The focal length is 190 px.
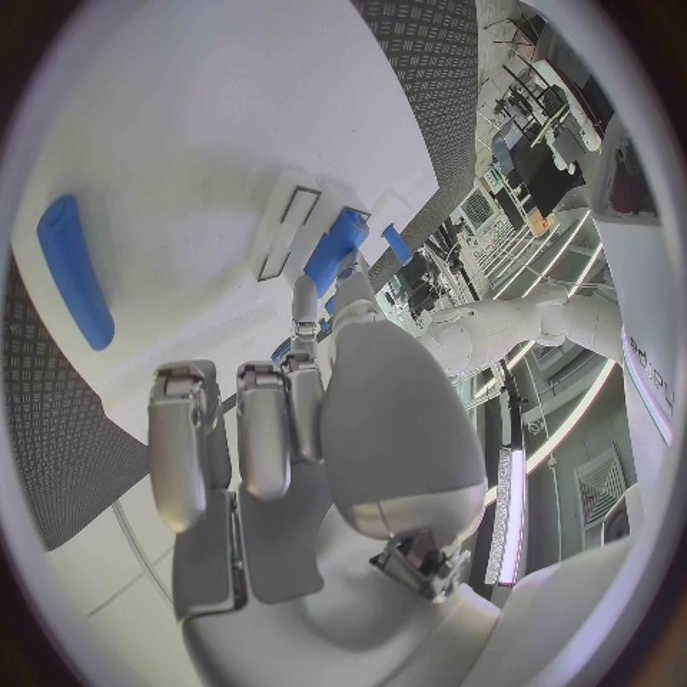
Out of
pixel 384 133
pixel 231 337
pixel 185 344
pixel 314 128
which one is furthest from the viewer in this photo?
pixel 231 337

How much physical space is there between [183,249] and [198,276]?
20mm

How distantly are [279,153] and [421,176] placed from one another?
0.597 feet

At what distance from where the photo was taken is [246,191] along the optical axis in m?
0.072

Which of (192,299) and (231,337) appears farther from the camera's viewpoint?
(231,337)

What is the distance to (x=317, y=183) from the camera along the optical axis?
9.9 cm

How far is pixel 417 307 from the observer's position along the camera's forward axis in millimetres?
1633

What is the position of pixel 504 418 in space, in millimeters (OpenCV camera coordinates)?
(2017, 730, 1731)

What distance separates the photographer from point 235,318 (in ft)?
0.487

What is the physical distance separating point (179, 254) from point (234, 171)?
0.039 metres

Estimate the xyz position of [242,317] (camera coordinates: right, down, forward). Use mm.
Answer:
(-81, -18, 155)

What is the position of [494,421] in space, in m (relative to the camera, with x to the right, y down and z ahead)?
(1.927, 0.770, 1.816)

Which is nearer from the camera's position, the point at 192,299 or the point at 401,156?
the point at 192,299

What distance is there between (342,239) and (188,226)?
88 millimetres

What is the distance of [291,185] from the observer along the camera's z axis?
78 mm

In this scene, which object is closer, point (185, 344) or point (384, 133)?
point (384, 133)

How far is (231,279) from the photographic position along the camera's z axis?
111 mm

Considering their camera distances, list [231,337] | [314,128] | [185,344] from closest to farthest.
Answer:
[314,128], [185,344], [231,337]

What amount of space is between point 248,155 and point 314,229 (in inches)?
2.29

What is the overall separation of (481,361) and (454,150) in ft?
0.978

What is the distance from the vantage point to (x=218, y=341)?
6.02 inches

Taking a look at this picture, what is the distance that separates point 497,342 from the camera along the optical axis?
0.306 m

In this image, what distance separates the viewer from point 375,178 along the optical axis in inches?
5.12
